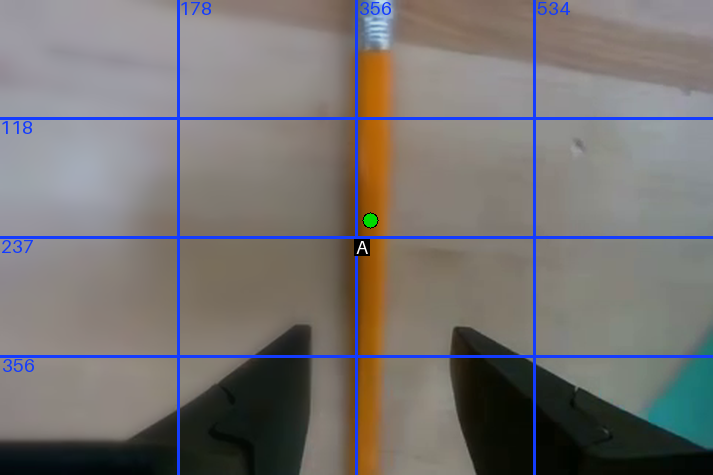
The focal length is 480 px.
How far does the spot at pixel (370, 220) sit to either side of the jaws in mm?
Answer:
5 mm to the left
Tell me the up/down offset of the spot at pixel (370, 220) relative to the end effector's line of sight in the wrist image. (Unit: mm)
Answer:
28 mm up
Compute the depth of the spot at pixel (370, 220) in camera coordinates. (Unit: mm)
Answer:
109 mm
